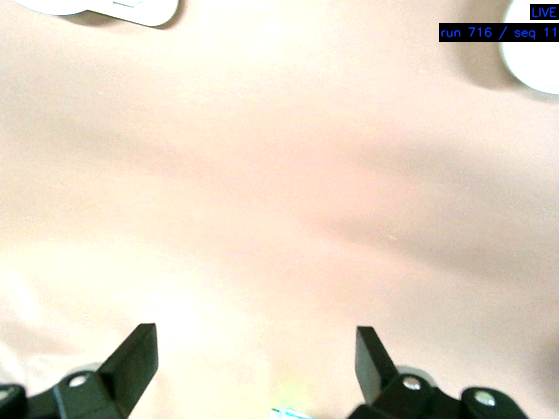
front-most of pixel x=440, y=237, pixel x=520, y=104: Pixel x=520, y=104
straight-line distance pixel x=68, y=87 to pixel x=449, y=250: 57 cm
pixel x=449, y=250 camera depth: 46 cm
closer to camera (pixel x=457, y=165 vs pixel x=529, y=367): Pixel x=457, y=165
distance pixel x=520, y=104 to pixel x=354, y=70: 19 cm
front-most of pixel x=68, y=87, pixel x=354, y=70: Pixel x=354, y=70
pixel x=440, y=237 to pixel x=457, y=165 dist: 10 cm
